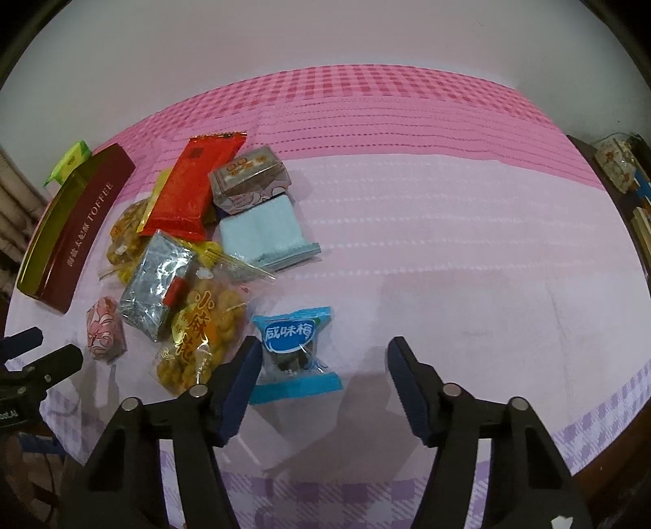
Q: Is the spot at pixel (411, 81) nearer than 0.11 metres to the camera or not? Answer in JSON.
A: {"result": false}
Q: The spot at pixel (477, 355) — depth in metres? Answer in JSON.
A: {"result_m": 0.122}
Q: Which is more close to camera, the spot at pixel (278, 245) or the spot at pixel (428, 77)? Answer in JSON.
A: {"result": "spot at pixel (278, 245)"}
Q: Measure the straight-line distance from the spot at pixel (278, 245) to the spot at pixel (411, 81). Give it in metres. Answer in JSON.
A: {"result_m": 0.338}
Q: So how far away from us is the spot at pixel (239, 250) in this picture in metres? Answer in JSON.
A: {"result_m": 0.150}
